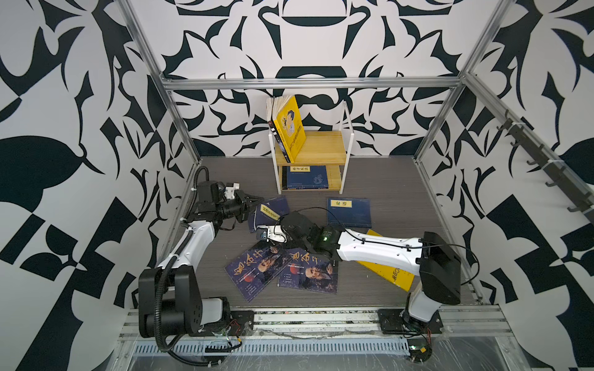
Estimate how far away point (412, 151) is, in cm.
127.1
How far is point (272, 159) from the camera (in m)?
0.900
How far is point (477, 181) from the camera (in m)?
0.886
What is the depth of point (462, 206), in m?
0.968
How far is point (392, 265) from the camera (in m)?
0.506
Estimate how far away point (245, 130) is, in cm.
116.2
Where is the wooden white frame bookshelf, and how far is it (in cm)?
(321, 162), 94.2 cm
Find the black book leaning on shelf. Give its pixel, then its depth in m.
(272, 123), 0.784 m
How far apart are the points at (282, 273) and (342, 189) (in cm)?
44.7
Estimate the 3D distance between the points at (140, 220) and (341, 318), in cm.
77.8
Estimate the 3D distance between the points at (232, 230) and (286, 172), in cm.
43.4
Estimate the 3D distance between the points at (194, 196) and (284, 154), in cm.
36.0
